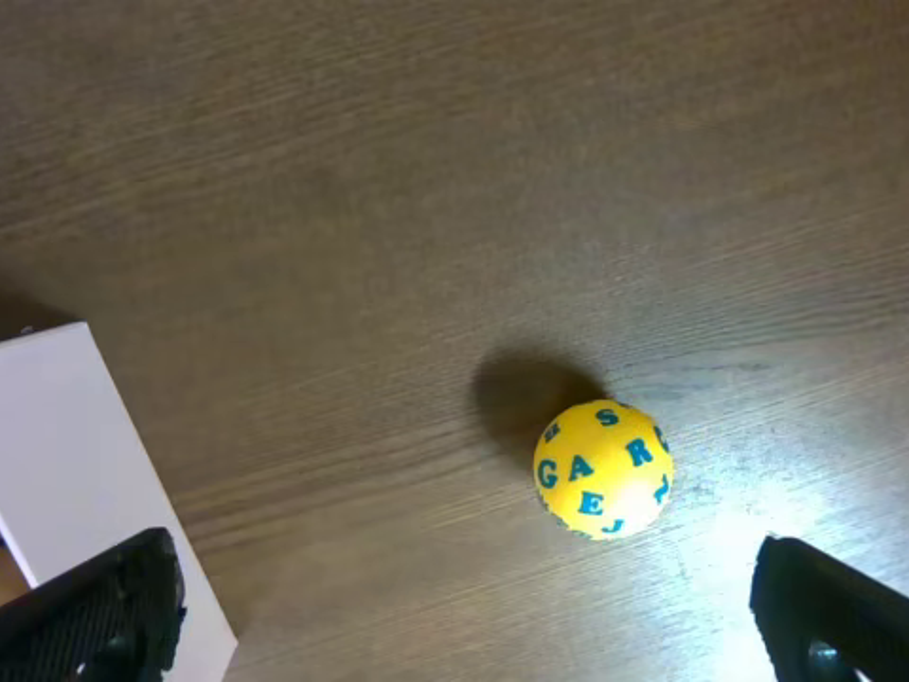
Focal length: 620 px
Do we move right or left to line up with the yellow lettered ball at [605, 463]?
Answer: right
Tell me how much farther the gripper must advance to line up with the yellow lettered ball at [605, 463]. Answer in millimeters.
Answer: 148 mm
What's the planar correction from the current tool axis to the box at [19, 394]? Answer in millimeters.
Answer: 185 mm left, 52 mm down
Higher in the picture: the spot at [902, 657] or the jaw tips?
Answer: the jaw tips
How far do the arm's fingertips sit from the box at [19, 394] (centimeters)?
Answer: 23.8 cm
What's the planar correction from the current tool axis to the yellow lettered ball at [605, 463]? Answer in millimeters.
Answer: 55 mm right, 88 mm down
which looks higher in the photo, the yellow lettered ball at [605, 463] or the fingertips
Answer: the yellow lettered ball at [605, 463]
